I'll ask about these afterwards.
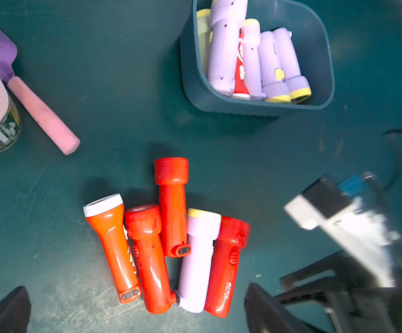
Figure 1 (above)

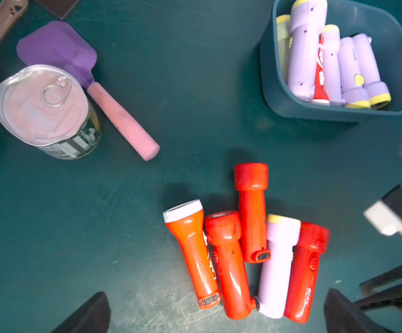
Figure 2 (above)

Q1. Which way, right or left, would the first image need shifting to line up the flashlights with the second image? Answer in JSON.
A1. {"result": "right"}

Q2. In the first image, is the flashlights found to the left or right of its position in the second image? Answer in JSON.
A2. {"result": "left"}

